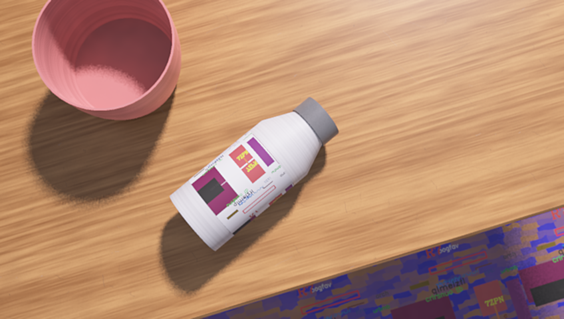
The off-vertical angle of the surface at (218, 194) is 88°.
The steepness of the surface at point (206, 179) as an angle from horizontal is 37°.
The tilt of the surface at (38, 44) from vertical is 0°.
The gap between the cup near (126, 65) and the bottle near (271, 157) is 4.9 centimetres.
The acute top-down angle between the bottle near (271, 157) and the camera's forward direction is 50°.
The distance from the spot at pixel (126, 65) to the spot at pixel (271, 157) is 12.5 centimetres.
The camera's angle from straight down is 8°.
